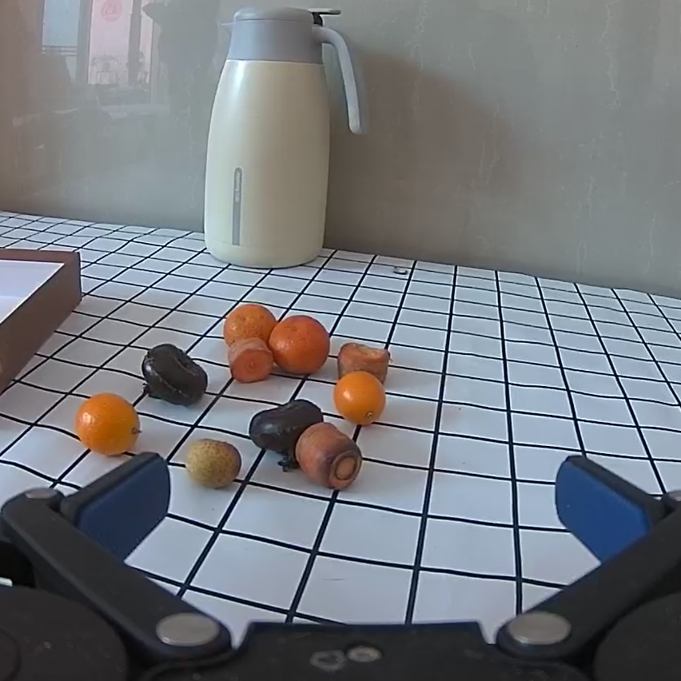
With the gripper at the image centre, which of its sides is more likely to bump the dark fruit at (173, 376), left or right?
Left

Is a right pan the correct fix for the orange at (106, 423) being off-centre?
No

